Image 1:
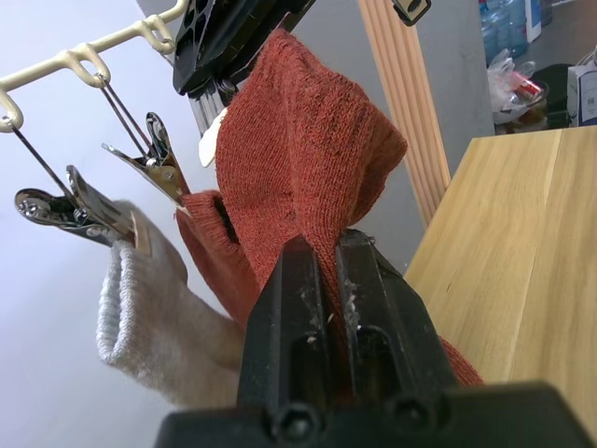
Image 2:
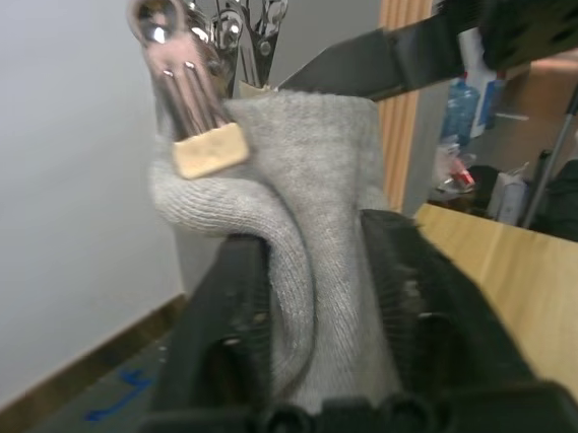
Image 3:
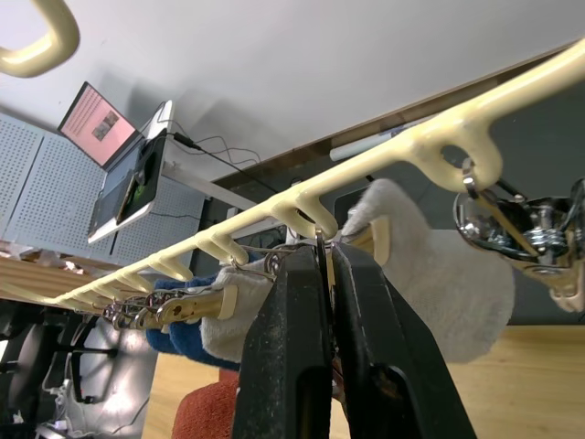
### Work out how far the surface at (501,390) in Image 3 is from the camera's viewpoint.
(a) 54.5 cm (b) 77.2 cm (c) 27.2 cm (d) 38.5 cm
c

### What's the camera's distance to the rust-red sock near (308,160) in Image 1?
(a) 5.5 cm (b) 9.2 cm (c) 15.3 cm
b

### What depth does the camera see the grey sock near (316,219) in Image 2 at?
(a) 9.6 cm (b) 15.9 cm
a

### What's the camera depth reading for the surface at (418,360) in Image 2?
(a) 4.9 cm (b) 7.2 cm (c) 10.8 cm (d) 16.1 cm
b

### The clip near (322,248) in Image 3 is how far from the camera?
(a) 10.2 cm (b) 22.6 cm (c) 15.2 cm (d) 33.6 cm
a

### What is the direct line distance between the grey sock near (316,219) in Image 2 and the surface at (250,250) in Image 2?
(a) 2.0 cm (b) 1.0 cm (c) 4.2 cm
a

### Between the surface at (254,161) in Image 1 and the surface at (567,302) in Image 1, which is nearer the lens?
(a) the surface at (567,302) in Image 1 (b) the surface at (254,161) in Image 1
b

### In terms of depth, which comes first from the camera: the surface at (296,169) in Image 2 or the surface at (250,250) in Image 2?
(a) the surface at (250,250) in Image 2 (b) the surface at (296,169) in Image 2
a

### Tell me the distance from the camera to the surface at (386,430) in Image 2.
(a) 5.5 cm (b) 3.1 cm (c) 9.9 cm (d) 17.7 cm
a

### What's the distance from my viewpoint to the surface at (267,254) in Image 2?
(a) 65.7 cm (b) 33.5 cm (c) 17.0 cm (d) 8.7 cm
d

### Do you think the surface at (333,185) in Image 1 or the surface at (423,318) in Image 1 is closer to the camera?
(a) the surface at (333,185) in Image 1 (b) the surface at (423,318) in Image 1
b

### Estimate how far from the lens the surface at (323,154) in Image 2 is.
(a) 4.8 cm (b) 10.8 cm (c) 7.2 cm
b

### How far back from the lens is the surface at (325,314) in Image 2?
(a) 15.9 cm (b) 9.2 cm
b

